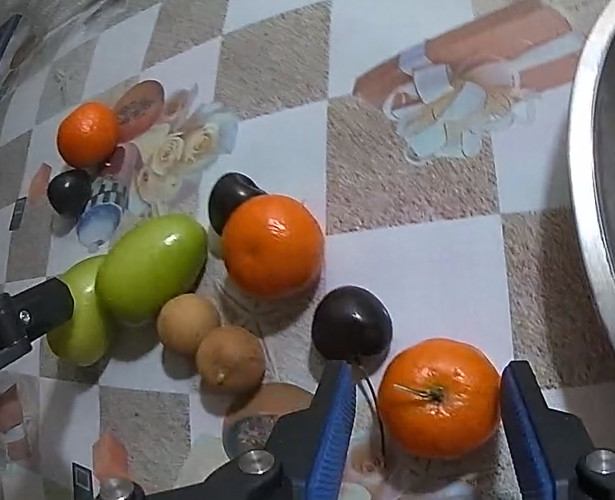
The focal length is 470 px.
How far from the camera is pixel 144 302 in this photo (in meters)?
0.18

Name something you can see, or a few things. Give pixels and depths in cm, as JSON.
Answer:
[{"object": "checkered table", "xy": [426, 256], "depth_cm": 16.2}, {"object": "small round orange tangerine", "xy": [439, 396], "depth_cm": 12.0}]

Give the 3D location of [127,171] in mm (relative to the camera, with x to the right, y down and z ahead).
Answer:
(-105, -44, 253)

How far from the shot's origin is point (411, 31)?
0.19 meters

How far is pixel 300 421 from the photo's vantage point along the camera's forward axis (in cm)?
9.7

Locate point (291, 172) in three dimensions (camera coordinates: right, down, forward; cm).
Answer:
(-0.8, -3.2, 19.7)

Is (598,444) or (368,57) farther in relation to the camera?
(368,57)

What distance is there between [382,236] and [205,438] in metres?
0.11

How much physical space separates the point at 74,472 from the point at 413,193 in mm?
232

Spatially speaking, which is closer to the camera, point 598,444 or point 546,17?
point 598,444

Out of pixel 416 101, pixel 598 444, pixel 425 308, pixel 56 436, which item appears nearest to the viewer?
pixel 598 444

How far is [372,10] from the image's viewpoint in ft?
0.66

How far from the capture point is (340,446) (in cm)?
10.0

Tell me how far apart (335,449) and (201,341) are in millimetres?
94

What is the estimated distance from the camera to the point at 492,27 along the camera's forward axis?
17.1 cm

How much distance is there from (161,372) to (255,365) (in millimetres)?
62

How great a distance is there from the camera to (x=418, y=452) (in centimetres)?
12.6

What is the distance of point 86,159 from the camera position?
24.7cm
